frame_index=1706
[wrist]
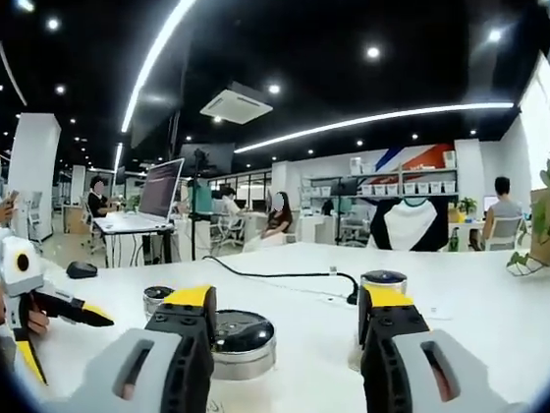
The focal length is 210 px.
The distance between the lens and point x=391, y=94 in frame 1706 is 2.8 m.
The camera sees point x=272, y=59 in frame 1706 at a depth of 2.3 m.
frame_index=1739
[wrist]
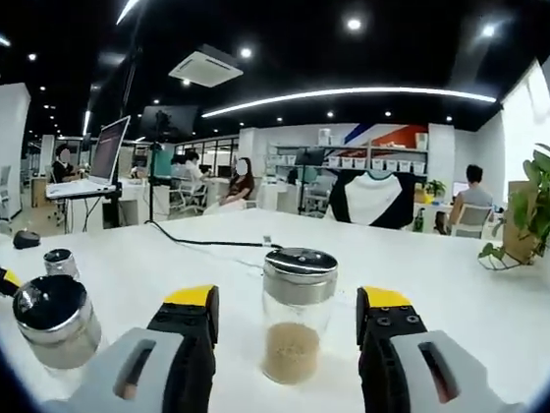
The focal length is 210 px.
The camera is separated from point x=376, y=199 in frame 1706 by 4.5 m.
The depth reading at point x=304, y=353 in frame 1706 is 0.2 m.
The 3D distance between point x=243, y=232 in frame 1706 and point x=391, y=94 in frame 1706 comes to 4.0 m.
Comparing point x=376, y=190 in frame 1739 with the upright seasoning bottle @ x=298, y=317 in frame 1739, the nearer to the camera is the upright seasoning bottle @ x=298, y=317 in frame 1739.
